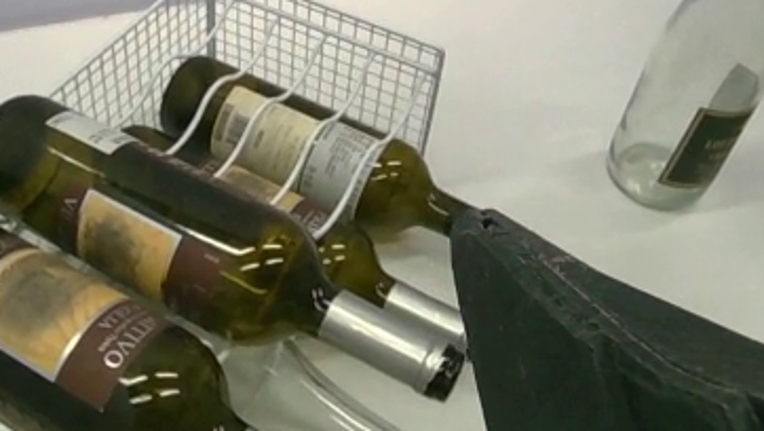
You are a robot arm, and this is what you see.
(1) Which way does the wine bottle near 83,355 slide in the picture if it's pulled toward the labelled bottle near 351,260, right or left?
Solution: right
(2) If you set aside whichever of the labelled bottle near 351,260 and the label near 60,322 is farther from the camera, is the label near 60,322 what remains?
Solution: yes
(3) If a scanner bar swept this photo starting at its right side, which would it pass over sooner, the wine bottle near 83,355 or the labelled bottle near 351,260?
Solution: the labelled bottle
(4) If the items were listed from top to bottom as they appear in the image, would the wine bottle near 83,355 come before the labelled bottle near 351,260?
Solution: no
